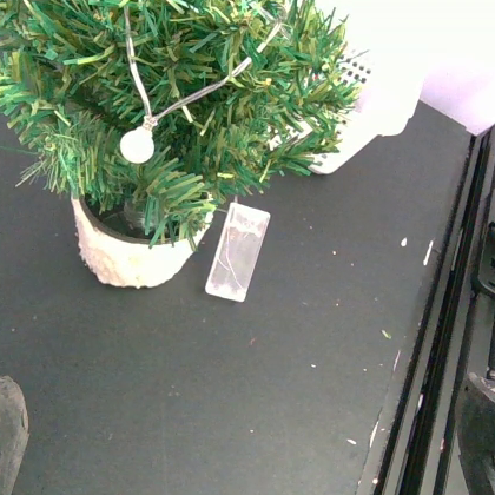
Q1. A sideways reach starts at the tree and ends at the white ball. Which image direction is that, right or left?
A1. right

Q2. If the left and right halves of the photo were swapped, would the tree end up in the right half?
A2. yes

Q3. After mirroring the image top-to-bottom, is the white ball on the right or left side?
A3. left

